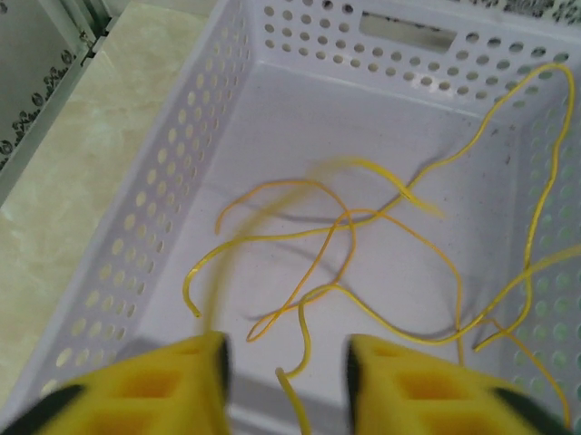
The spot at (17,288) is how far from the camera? 250 mm.
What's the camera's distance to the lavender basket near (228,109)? 289 mm.
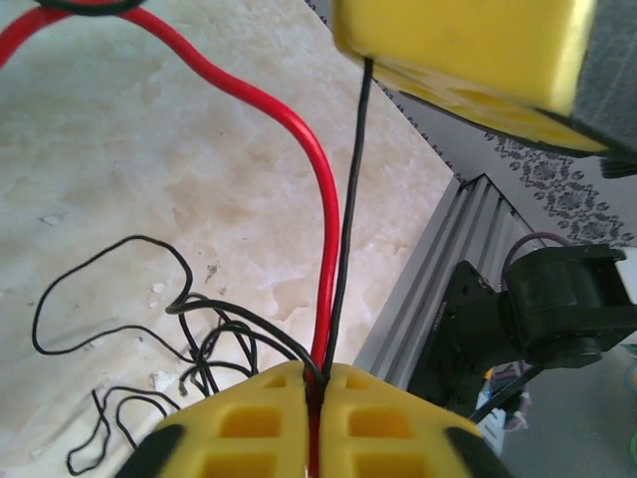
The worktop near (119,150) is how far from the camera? 273 mm.
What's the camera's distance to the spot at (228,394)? 75 mm.
